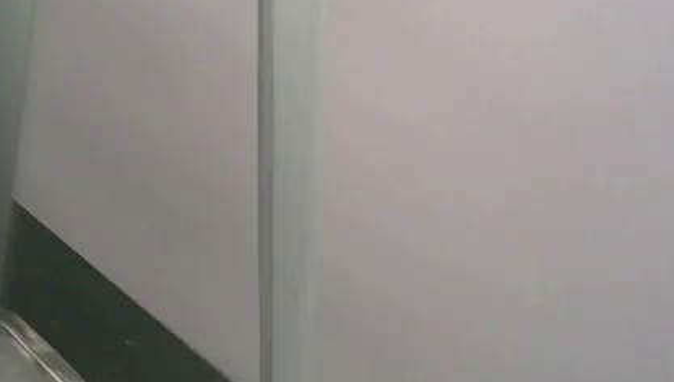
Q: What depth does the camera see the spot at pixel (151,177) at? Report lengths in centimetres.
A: 64.3 centimetres
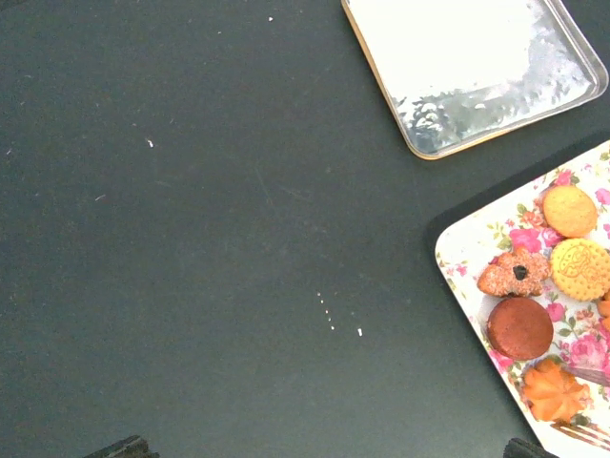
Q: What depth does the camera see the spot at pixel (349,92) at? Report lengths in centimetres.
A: 35.3 centimetres
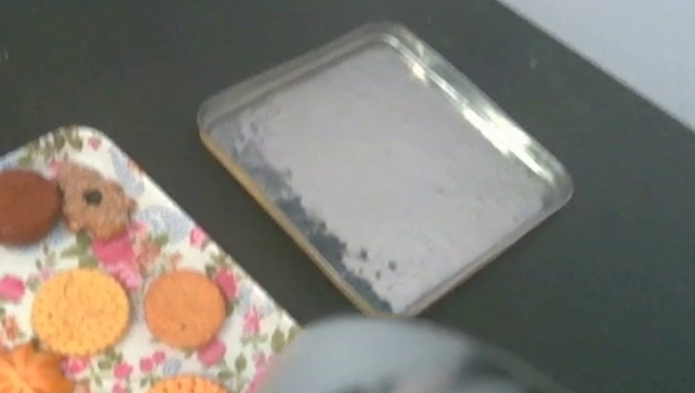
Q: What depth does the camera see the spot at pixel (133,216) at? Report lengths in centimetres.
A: 37.4 centimetres
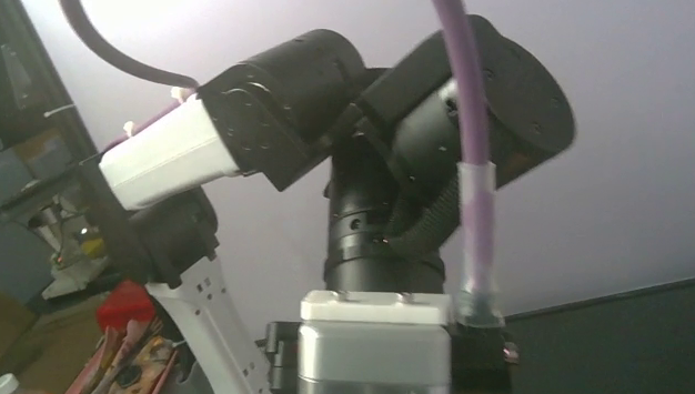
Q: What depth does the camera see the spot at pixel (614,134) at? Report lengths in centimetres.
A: 71.6 centimetres
